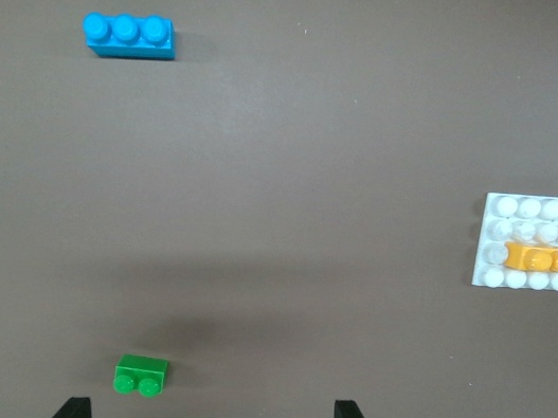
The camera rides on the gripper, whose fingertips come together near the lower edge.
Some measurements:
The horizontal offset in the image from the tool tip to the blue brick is 116 millimeters to the left.
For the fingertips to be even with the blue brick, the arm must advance 299 millimeters.
